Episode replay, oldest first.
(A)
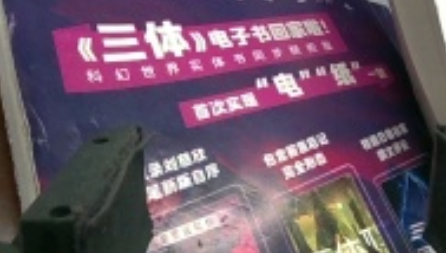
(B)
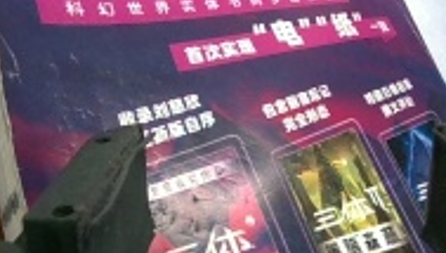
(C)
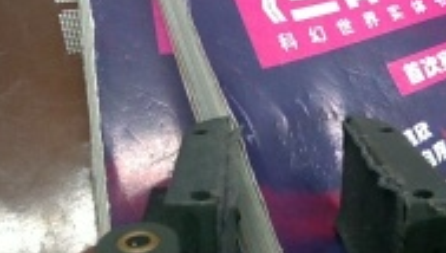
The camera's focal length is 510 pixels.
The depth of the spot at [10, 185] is 0.111 meters.
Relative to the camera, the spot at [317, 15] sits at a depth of 0.128 meters.
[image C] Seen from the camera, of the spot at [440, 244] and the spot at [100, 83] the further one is the spot at [100, 83].
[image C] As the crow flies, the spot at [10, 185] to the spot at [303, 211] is 0.062 meters.
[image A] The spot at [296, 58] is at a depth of 0.211 meters.
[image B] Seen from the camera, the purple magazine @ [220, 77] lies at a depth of 0.157 meters.
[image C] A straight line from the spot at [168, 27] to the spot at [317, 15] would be 0.042 meters long.
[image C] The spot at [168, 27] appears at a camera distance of 0.106 meters.
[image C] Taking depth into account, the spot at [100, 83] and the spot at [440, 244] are 0.065 meters apart.
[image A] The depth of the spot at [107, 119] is 0.158 meters.
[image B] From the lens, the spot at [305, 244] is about 0.138 meters away.
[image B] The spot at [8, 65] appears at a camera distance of 0.123 meters.
